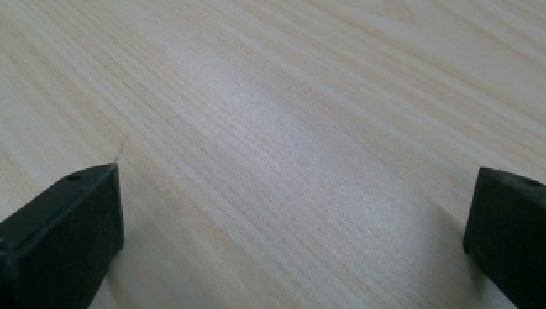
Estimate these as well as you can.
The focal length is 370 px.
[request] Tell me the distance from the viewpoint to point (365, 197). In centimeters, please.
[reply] Point (365, 197) sits about 10.6 cm away.
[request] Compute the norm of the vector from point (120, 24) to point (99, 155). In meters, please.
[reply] They're about 0.054 m apart.
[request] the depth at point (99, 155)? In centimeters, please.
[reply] Estimated at 10.9 cm.
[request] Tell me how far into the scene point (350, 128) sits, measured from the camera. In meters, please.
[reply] The depth is 0.116 m.
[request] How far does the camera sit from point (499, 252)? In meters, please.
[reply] Close to 0.079 m.
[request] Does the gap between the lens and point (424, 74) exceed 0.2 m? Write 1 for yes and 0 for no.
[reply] 0
